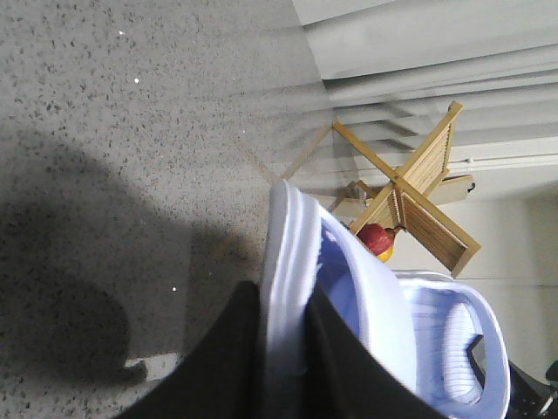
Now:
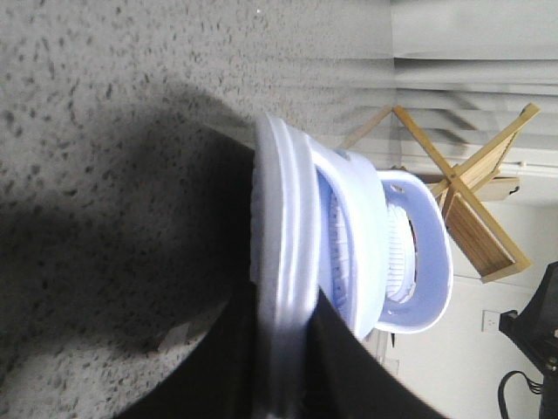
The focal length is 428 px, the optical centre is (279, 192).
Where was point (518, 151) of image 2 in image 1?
[460, 149]
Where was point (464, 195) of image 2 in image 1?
[409, 193]
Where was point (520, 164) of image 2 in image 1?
[468, 161]
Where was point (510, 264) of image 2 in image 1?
[464, 249]
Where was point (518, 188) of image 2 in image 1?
[474, 184]
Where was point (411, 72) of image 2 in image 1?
[344, 90]
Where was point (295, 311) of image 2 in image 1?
moved
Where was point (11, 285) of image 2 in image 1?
out of view
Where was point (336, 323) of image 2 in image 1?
on the gripper
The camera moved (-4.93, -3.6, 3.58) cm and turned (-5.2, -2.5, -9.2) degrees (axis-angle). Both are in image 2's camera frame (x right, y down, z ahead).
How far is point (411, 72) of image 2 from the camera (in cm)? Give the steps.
Match in image 1: (344, 90)
Lens distortion: small
Corrected for the turn = (344, 90) rotated by (5.2, 2.5, 9.2) degrees = (384, 61)
Parallax in x = 384 - 411 = -27 px
Pixels from centre = 384 - 279 = 105 px
Depth = (focal length * move right - pixels from centre * move ahead) / parallax = (428 * (-4.93) - 105 * 3.58) / (-27) = (-2110.04 - 375.9) / (-27) = -2485.94 / (-27) = 92.1 cm
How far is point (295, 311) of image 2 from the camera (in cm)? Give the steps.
Match in image 1: it moved, so can't triangulate
Depth ≈ 9.3 cm
